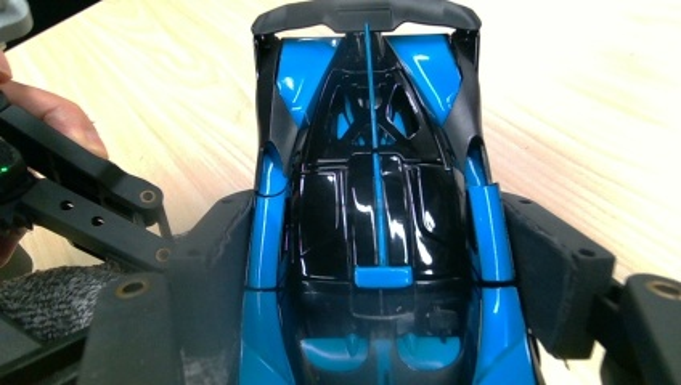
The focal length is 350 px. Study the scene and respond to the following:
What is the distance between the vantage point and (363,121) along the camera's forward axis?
8.7 centimetres

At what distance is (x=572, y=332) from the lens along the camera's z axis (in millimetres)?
66

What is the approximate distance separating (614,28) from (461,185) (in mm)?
251

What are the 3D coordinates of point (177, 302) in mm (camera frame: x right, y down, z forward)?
(-28, 19, 61)

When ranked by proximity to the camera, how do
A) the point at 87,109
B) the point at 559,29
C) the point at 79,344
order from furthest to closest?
the point at 87,109, the point at 559,29, the point at 79,344

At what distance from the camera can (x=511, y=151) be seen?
0.202 metres

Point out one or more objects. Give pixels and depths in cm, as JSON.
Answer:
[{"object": "car", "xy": [373, 193], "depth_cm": 8.2}]

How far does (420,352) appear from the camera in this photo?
0.074m

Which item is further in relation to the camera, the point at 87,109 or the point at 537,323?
the point at 87,109

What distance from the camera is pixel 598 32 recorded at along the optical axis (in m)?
0.240

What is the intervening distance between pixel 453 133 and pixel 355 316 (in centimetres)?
4.9

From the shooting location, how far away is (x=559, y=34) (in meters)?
0.245

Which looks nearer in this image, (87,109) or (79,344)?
(79,344)

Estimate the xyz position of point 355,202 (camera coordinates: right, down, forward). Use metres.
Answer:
(0.004, 0.003, 0.082)

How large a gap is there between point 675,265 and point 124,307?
211mm

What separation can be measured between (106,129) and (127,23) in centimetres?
15.4

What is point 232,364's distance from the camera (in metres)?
0.071

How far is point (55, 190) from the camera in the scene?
11.0 centimetres
